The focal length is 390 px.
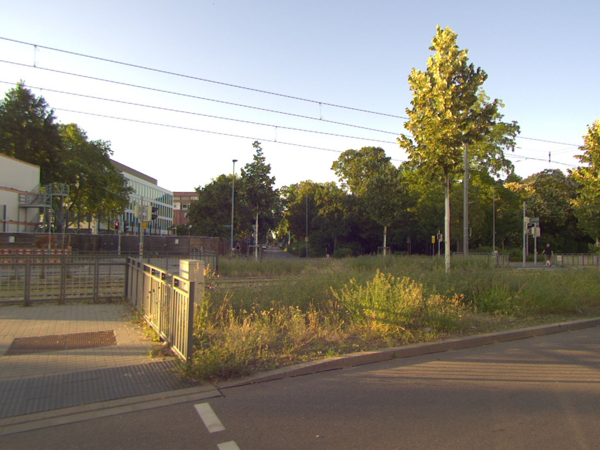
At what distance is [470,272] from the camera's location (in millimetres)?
8703

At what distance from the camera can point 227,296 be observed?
710 cm

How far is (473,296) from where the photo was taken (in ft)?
26.2

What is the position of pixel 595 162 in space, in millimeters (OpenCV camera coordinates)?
(10883, -2205, 15167)

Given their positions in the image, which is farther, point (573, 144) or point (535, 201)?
point (535, 201)

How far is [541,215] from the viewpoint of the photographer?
186 ft

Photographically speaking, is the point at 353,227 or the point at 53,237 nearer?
the point at 53,237

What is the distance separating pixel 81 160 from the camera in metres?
53.9

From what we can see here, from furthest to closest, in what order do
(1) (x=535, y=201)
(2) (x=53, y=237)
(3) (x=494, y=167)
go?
(3) (x=494, y=167)
(1) (x=535, y=201)
(2) (x=53, y=237)

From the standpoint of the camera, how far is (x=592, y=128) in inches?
585

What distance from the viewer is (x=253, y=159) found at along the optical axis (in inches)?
812

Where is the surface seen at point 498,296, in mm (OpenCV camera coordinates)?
(3872, 1357, 7875)

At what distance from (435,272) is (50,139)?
167ft

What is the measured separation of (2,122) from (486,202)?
58.1 m

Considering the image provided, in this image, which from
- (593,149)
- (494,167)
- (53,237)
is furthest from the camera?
(494,167)

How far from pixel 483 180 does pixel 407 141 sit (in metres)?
45.4

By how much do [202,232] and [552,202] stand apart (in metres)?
46.1

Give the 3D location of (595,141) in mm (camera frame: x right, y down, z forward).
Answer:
(10706, -2915, 14899)

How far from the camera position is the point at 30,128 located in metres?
42.6

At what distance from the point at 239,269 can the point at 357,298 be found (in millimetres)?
12138

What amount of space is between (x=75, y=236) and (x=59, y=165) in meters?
21.8

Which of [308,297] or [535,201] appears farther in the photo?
[535,201]

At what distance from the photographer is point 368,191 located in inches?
991
